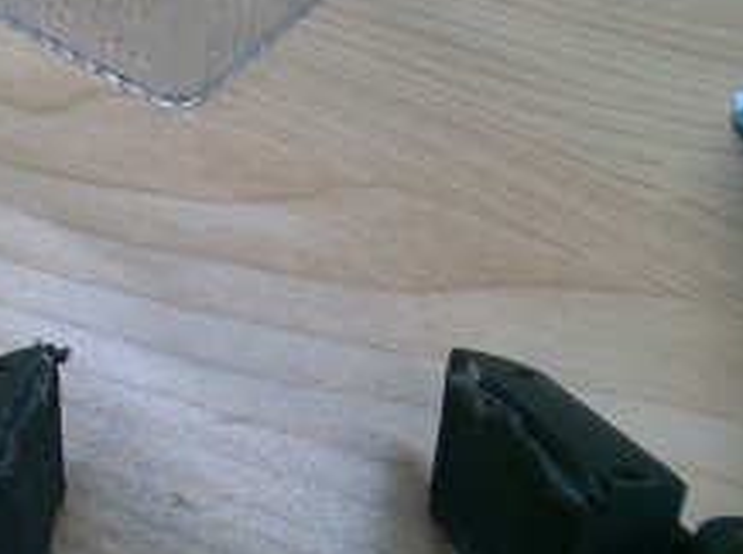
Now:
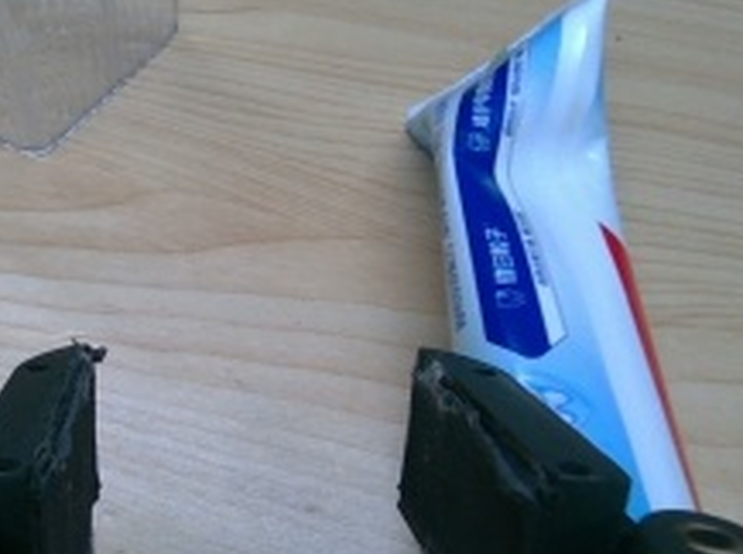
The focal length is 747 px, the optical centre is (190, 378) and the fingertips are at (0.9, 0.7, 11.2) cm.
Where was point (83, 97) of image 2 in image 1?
[252, 27]
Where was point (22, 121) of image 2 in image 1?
[161, 54]
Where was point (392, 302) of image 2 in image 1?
out of view
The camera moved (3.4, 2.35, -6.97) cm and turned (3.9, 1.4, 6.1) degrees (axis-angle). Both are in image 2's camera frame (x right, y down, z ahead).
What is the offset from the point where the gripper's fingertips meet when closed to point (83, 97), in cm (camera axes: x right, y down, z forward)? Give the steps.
In image 1: (252, 27)
Lens distortion: small
Corrected for the turn = (252, 27) rotated by (-3.9, -1.4, -6.1) degrees = (198, 84)
Disparity in x = 198 − 83 = 115 px
Pixels from centre = 198 − 190 = 8 px
Depth = (focal length × move right − pixels from centre × move ahead) / disparity = (747 × 3.4 − 8 × (-6.97)) / 115 = (2539.8 − (-55.76)) / 115 = 2595.56 / 115 = 22.6 cm
Right of the camera = (x − centre x) × depth / focal length = (83 − 190) × 22.6 / 747 = -3.2 cm
Down from the camera = (y − centre y) × depth / focal length = (97 − 378) × 22.6 / 747 = -8.5 cm
From the fingertips = (right, down, depth) − fingertips = (-3.2, -8.5, 22.6) − (0.9, 0.7, 11.2) = (-4.1, -9.2, 11.4) cm
Between the fingers? no
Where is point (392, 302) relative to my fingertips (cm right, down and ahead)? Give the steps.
In image 1: out of view, so can't triangulate
Depth by eye ≈ 18.6 cm
Right of the camera = (x − centre x) × depth / focal length = (392 − 190) × 18.6 / 747 = 5.0 cm
Down from the camera = (y − centre y) × depth / focal length = (302 − 378) × 18.6 / 747 = -1.9 cm
From the fingertips = (right, down, depth) − fingertips = (5.0, -1.9, 18.6) − (0.9, 0.7, 11.2) = (4.1, -2.6, 7.4) cm
Between the fingers? no
